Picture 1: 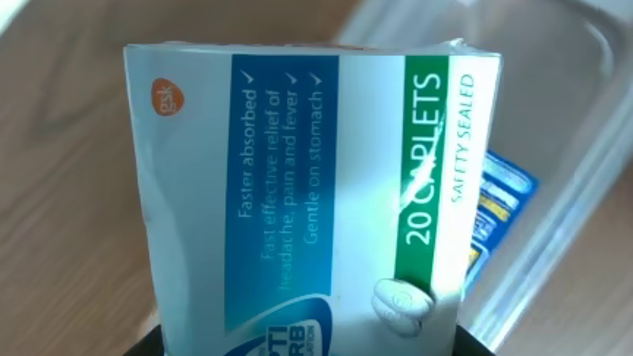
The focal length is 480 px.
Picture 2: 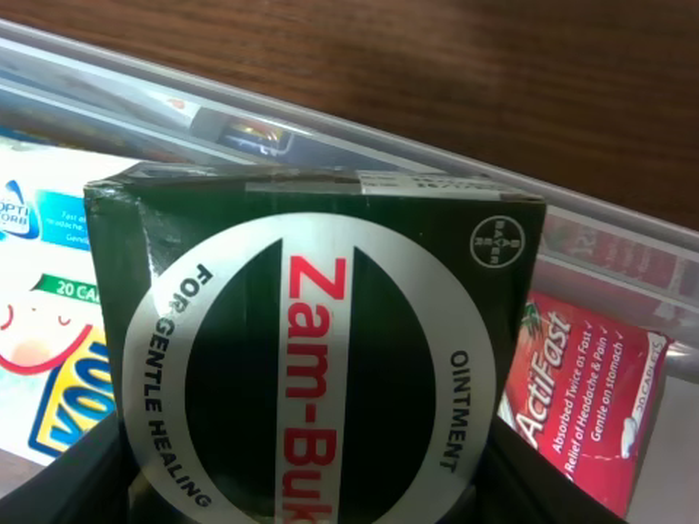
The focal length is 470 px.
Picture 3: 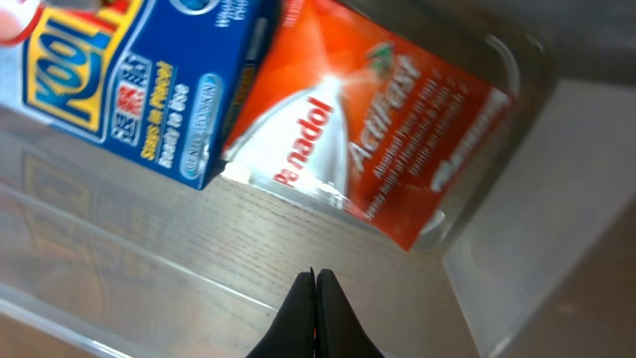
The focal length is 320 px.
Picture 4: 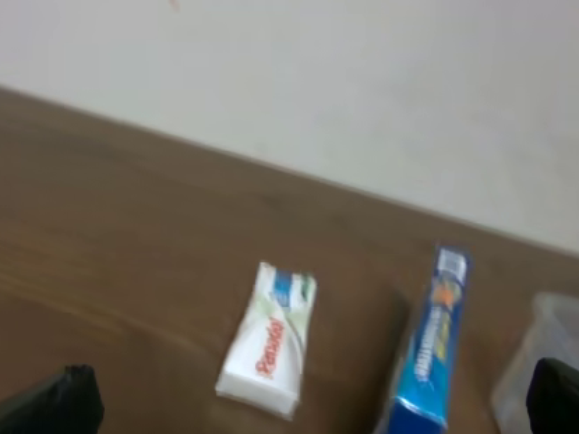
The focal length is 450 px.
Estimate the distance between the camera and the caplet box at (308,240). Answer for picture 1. 0.066 m.
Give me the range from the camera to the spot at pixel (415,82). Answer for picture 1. Approximately 0.063 m.
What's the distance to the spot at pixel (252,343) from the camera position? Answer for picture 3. The depth is 0.215 m.
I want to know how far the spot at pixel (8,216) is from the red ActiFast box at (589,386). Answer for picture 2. 0.183 m
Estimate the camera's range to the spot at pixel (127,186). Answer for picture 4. Roughly 0.485 m from the viewpoint.
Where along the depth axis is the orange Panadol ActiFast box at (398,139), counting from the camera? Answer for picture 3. 0.117 m or so.
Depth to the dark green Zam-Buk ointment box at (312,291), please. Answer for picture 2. Approximately 0.066 m.
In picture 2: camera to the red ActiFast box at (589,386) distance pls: Approximately 0.155 m.
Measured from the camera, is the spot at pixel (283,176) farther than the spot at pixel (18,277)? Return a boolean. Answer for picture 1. False
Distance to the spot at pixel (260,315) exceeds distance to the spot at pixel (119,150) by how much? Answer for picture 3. 0.060 m.
